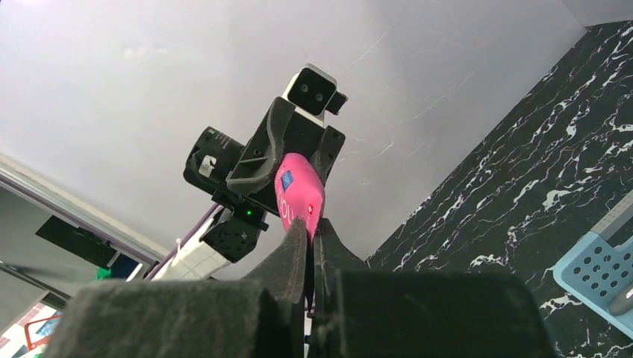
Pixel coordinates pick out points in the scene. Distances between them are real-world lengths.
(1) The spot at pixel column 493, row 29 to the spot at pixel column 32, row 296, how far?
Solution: ~354.5 centimeters
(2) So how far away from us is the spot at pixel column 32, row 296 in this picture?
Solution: 261.0 centimeters or so.
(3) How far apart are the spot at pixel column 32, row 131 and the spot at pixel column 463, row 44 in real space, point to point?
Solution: Roughly 96.9 centimeters in a straight line.
